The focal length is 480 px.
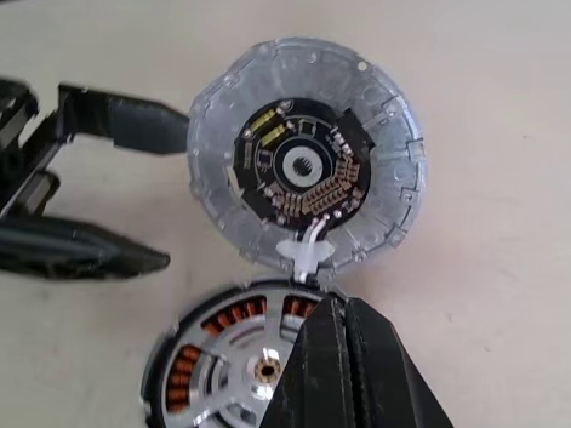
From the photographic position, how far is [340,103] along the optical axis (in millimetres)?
163

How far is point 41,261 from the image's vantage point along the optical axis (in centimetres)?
17.4

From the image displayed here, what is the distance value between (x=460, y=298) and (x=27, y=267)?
174 mm

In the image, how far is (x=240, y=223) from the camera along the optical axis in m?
0.190

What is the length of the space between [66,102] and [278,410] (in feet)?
0.637

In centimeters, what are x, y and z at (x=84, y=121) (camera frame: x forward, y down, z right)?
(22.2, -4.2, -9.2)

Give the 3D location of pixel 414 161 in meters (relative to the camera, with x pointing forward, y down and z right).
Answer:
(0.159, -0.017, 0.043)

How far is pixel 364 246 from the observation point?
0.578 feet

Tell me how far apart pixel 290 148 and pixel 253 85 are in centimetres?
2.6

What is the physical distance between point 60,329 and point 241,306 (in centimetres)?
9.3

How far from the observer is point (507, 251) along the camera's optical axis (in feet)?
0.722

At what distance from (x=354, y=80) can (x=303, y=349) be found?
0.342ft

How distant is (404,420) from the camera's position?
0.211 feet

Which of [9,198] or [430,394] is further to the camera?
[9,198]

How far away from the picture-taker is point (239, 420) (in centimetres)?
15.7

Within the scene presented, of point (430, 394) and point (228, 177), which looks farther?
point (228, 177)

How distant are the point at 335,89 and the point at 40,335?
169mm

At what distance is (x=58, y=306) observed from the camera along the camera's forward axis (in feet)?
0.744

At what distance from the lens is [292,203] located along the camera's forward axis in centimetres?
18.4

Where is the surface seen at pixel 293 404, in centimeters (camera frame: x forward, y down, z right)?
(6.9, 2.8, 0.1)

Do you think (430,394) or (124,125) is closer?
(430,394)
